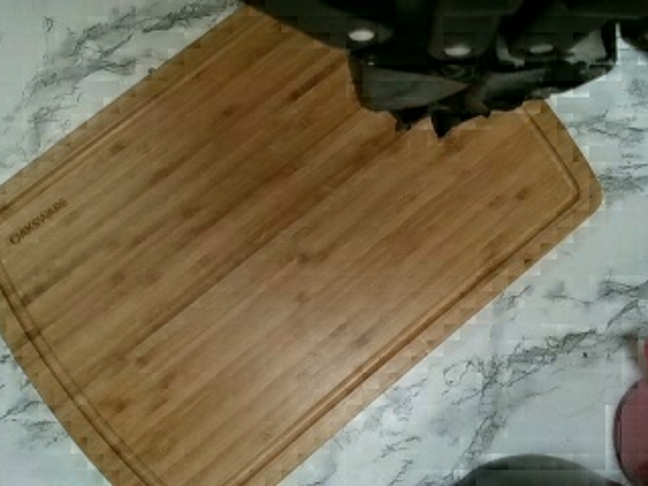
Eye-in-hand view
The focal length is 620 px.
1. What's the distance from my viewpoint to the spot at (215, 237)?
458 millimetres
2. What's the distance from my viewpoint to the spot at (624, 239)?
481 millimetres
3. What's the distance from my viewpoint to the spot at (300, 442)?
441 millimetres
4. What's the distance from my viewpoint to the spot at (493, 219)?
466 millimetres
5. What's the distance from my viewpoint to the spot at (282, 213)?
462 millimetres
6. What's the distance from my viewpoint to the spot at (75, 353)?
444 millimetres
